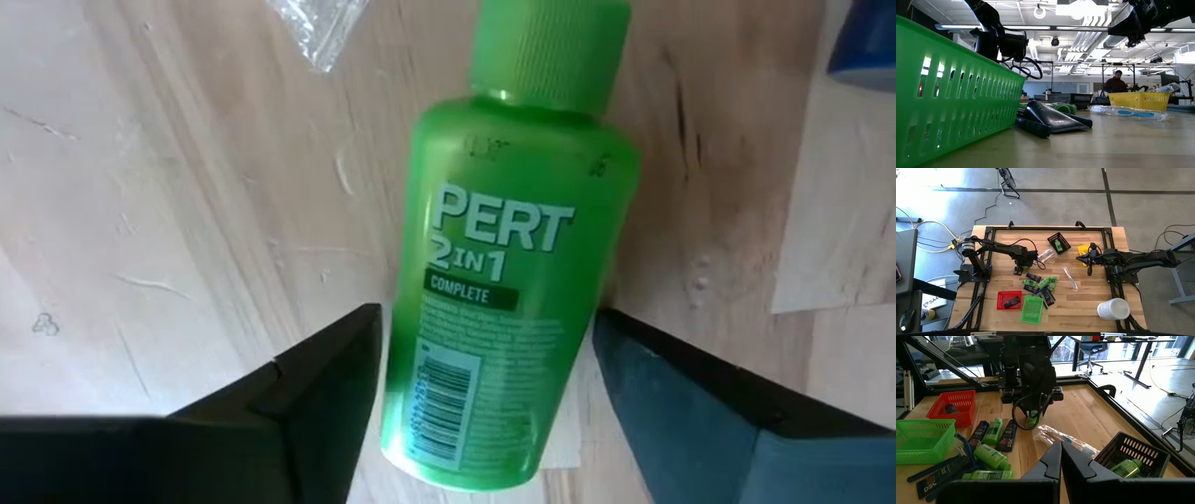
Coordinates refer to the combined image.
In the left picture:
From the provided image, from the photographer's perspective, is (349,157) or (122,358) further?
(122,358)

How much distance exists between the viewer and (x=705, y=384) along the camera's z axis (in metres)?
0.07

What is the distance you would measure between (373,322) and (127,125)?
2.44 inches

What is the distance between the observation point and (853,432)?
0.174 feet

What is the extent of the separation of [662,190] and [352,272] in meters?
0.07

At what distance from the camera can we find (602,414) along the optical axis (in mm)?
109

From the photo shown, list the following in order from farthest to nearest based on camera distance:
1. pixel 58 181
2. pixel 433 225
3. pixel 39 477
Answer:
pixel 58 181
pixel 433 225
pixel 39 477

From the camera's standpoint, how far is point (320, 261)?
0.320 feet

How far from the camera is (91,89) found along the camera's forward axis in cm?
8.6

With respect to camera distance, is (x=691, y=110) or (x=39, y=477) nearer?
(x=39, y=477)

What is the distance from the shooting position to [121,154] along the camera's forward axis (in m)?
0.09

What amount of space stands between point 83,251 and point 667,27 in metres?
0.13

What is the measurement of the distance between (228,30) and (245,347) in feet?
0.23

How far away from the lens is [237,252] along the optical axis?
0.10 metres

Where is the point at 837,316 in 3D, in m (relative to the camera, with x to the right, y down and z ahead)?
(0.081, 0.012, 0.094)

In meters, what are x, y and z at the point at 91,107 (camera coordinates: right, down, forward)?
(-0.070, -0.029, 0.087)

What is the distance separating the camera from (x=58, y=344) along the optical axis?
4.44 inches
